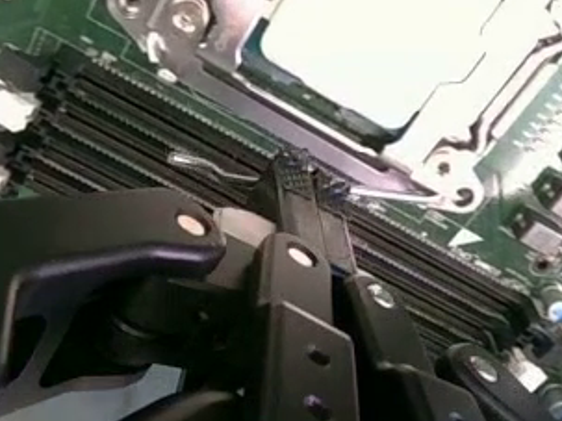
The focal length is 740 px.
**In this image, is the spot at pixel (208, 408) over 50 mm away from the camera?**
Yes.

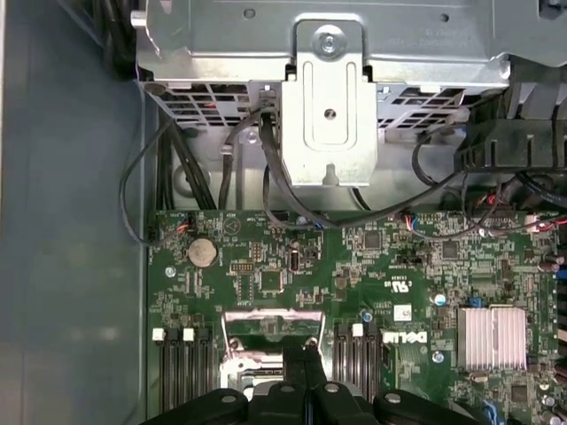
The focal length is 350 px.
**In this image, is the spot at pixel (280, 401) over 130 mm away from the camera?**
No.

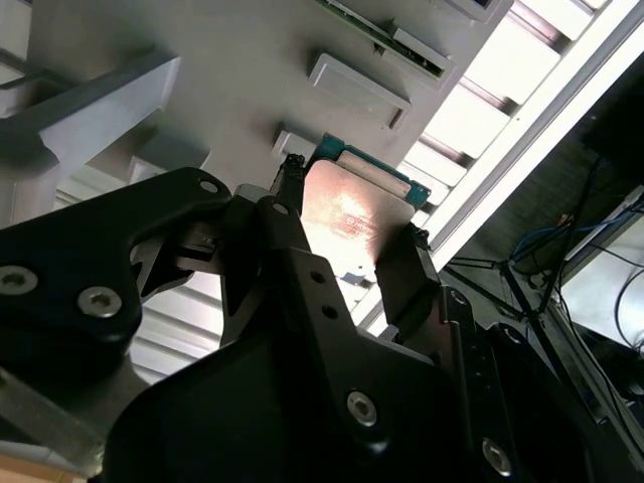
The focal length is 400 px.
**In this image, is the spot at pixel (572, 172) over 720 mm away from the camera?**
Yes.

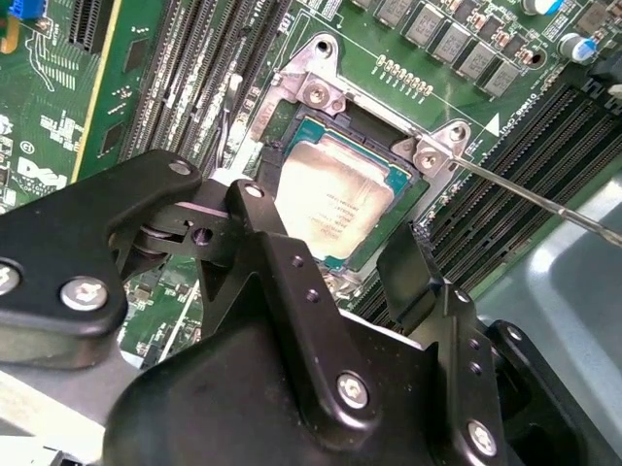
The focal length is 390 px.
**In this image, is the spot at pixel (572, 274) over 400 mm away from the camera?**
No.

